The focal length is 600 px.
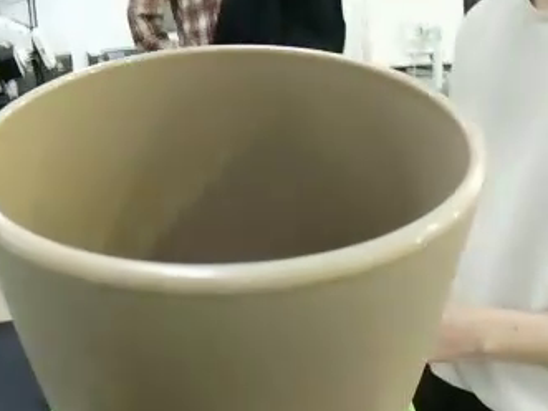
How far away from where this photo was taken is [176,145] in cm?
12.4

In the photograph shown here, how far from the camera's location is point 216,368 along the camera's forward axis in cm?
6.6

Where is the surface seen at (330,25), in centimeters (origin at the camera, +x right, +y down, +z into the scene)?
(18.7, -57.9, 186.7)

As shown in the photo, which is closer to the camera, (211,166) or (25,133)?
(25,133)

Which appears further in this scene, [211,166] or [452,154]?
[211,166]

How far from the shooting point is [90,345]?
67 mm

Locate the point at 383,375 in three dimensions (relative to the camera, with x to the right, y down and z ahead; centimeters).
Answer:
(1.5, 2.2, 7.7)

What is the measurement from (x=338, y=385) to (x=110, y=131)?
6.9cm

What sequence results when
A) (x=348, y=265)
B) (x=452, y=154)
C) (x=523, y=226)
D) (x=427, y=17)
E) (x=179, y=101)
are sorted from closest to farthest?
1. (x=348, y=265)
2. (x=452, y=154)
3. (x=179, y=101)
4. (x=523, y=226)
5. (x=427, y=17)

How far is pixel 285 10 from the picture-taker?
6.087ft

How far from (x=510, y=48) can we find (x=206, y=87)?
0.604 meters

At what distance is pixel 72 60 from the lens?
397.1 cm

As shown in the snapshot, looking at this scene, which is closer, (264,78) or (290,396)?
(290,396)

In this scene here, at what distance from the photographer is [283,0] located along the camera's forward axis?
72.96 inches

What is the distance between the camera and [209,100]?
0.401ft

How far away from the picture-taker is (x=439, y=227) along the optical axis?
0.068 metres

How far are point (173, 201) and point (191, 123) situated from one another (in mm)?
18

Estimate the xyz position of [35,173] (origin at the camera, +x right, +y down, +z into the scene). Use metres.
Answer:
(-0.042, -0.006, 0.100)

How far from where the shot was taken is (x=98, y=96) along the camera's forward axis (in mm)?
110

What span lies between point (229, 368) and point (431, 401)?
2.450ft

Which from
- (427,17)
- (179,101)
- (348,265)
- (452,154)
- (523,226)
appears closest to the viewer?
(348,265)

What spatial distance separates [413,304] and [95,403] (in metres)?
0.044

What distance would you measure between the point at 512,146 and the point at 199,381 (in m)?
0.616
